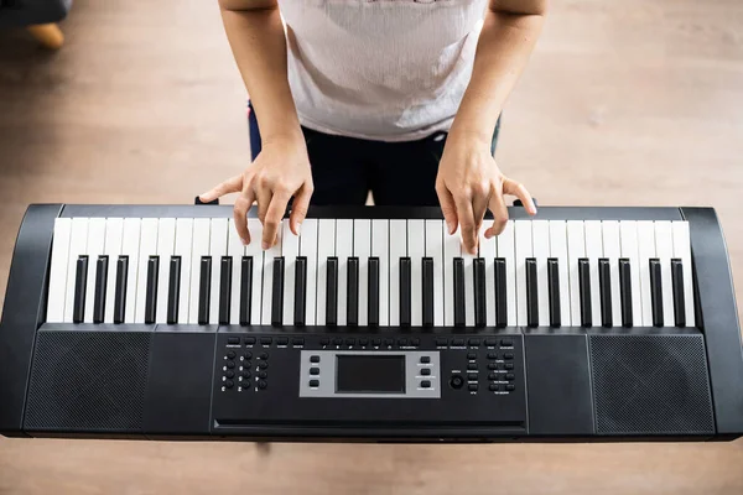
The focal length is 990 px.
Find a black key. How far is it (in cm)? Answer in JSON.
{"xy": [204, 290], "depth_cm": 129.2}
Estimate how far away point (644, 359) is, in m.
1.27
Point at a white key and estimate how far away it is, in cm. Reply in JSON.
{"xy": [437, 265], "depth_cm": 129.6}
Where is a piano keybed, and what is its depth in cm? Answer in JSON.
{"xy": [373, 276], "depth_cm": 129.2}
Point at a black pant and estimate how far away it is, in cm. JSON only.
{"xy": [369, 168], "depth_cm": 155.7}
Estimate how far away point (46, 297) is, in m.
1.29
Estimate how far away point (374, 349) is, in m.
1.27
